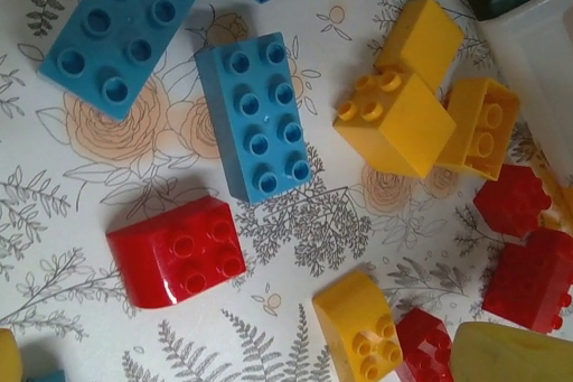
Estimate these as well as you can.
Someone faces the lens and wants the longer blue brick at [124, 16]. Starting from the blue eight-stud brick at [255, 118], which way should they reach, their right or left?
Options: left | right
right
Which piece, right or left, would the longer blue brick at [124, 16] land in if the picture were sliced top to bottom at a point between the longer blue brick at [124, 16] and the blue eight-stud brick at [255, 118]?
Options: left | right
left
